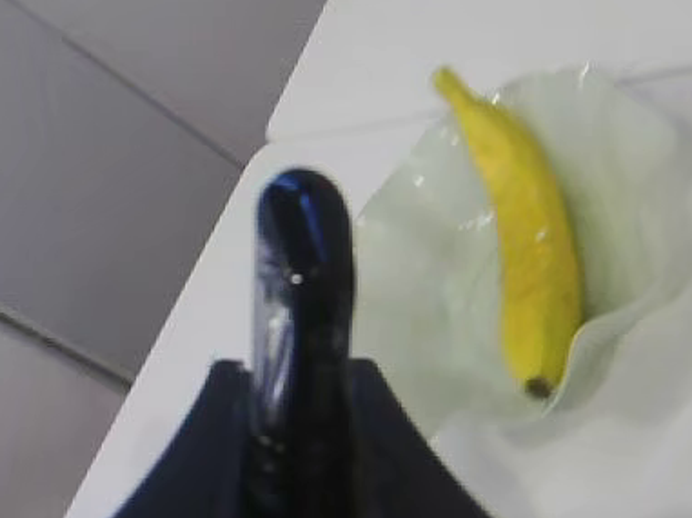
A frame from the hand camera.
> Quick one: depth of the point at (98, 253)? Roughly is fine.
137 cm
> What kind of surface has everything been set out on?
Things are set out on a smooth white tabletop.
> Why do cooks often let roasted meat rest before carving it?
Resting lets the juices settle back through the meat, so less runs out when it is carved.
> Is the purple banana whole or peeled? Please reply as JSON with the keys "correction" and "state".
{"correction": "The banana is yellow, not purple.", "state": "whole and unpeeled"}
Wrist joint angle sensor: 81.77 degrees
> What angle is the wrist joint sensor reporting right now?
The wrist joint sensor is reporting 81.77 degrees.
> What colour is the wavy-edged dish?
The wavy-edged dish is a very pale green.
